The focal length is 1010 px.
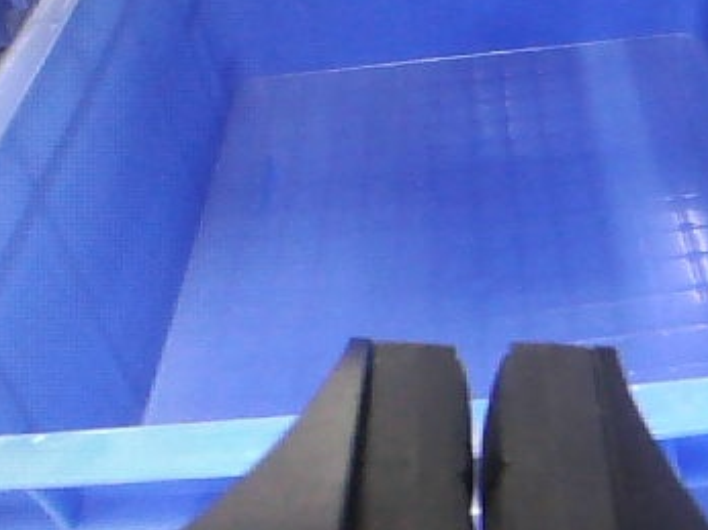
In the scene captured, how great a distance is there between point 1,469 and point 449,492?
0.581 feet

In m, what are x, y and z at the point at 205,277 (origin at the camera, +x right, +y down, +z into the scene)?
(-0.074, 0.006, 0.519)

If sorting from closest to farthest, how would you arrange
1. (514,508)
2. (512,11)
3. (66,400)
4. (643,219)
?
(514,508)
(66,400)
(643,219)
(512,11)

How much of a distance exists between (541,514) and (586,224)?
421 mm

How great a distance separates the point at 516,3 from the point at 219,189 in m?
0.210

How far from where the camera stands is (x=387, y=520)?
9.1cm

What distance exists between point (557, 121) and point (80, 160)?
270 mm

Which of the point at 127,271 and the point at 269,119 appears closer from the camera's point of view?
the point at 127,271

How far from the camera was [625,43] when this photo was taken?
0.604 m

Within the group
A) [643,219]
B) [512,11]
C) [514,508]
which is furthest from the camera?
[512,11]

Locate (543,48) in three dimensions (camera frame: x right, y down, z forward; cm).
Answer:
(11.8, -13.5, 61.6)

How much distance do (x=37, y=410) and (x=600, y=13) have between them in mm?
400

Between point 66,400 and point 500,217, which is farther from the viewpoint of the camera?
point 500,217

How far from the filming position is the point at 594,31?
605 millimetres

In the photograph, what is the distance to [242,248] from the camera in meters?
0.531

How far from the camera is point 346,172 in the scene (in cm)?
56.4

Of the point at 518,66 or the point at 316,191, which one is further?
the point at 518,66

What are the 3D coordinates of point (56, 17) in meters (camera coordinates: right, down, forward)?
(-0.119, -0.100, 0.414)

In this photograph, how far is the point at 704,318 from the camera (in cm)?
43.7

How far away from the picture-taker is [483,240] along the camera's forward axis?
50.5 centimetres

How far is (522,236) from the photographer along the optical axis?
0.500 meters

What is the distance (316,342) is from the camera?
0.473 m

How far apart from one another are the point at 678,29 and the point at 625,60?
1.58 inches
